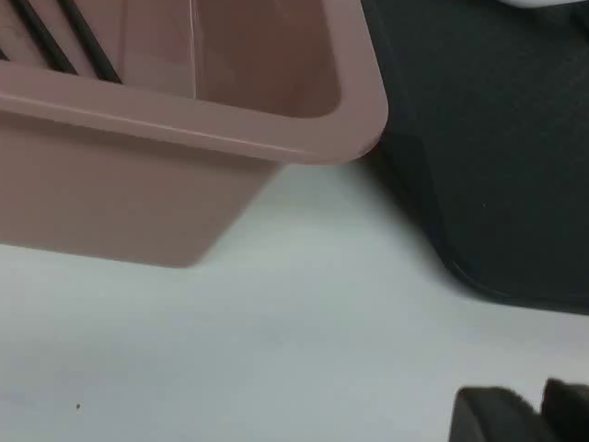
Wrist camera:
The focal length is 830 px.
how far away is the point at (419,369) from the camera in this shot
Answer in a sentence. The point at (419,369) is at a depth of 299 mm.
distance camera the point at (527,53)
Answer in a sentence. From where the picture was taken, the point at (527,53) is about 485 mm away.
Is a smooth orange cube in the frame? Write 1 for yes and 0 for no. 0
